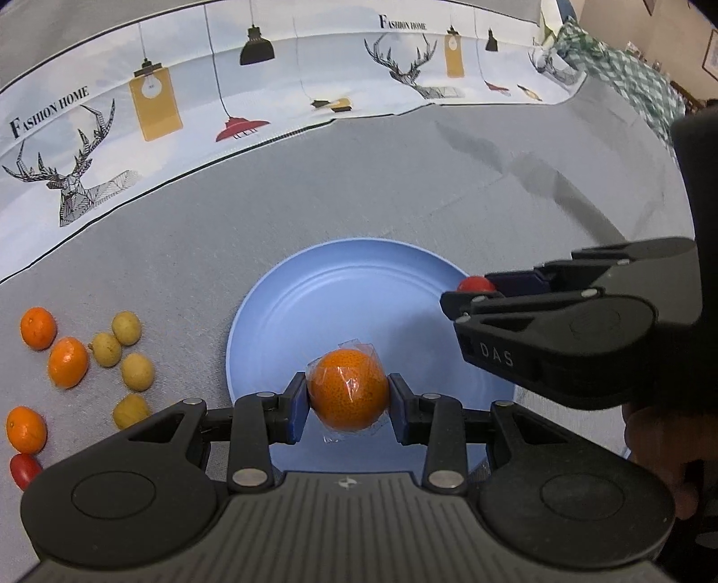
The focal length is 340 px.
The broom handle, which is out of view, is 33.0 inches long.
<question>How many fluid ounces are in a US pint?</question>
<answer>16 fluid ounces</answer>
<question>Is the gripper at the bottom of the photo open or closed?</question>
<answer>Partly open, closed around something</answer>
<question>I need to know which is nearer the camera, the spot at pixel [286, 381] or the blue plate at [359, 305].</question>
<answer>spot at pixel [286, 381]</answer>
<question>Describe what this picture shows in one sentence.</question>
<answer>A black gripper holds a wrapped orange fruit over a blue plate on a grey patterned tablecloth, with small fruits to the left and a second black gripper on the right.</answer>
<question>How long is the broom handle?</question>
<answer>The broom handle is 33.0 inches long.</answer>
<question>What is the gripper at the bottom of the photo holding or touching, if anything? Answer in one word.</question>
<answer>Orange</answer>
